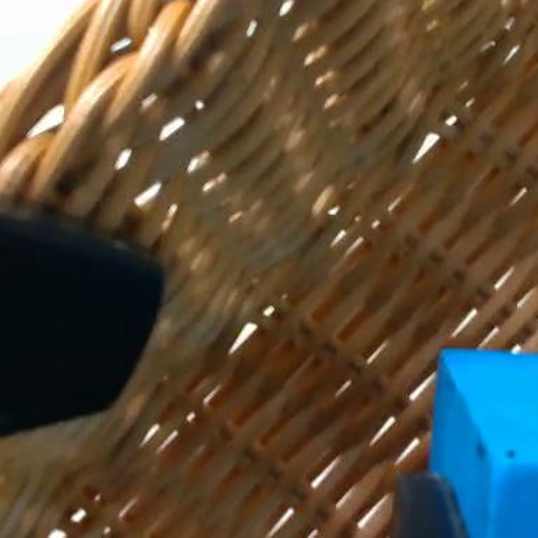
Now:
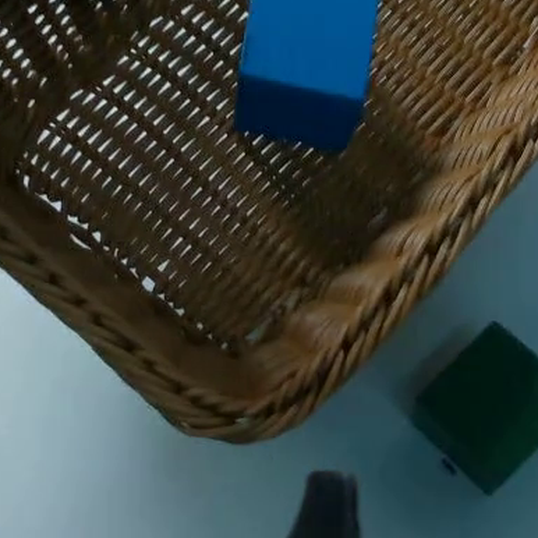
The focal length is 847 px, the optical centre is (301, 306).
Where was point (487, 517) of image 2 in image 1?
out of view
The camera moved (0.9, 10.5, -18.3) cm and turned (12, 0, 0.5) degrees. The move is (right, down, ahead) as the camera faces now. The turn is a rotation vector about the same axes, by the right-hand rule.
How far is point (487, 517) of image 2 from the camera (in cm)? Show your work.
In image 1: out of view, so can't triangulate
Depth by eye ≈ 38.1 cm
